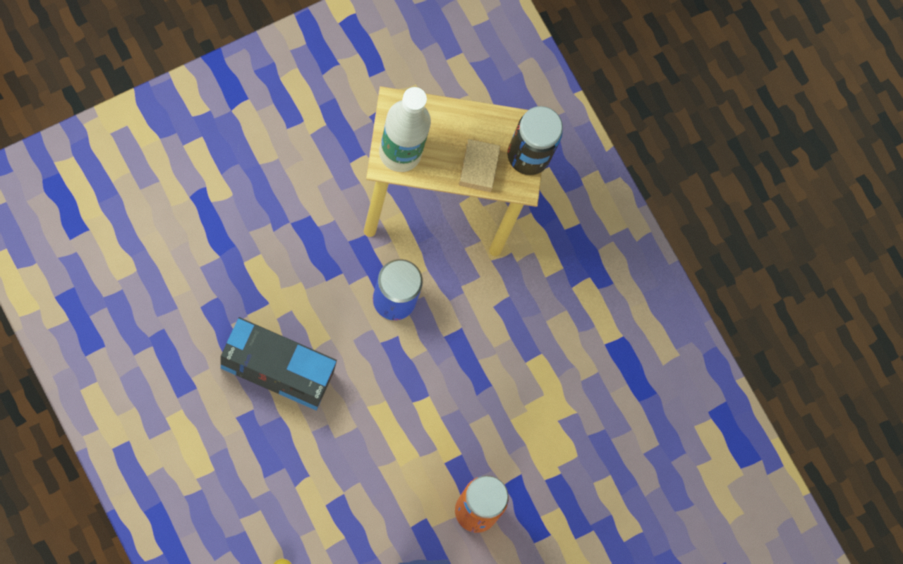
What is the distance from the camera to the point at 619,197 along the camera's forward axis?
3.56 metres

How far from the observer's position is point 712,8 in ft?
14.62

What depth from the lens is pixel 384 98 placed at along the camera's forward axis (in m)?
3.24

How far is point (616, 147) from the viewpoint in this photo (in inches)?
171.90

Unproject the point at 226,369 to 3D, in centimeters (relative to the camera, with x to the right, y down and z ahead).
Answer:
(-33.5, 12.9, 341.9)

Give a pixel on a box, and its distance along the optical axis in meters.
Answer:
(479, 166), 3.204 meters

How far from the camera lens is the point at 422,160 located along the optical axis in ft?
10.57

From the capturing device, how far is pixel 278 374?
3.35 m

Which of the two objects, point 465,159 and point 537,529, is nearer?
point 465,159

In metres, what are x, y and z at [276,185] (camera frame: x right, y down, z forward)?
(-0.266, -0.148, 3.512)

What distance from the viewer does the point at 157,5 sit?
434.2 cm

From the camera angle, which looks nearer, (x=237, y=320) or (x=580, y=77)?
(x=237, y=320)

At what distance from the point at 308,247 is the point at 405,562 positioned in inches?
20.42

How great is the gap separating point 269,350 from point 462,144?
0.42 m

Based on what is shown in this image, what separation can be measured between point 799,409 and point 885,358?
0.20 metres

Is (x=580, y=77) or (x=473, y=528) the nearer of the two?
(x=473, y=528)

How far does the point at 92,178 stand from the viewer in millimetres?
3485

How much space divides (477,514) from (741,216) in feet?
4.21
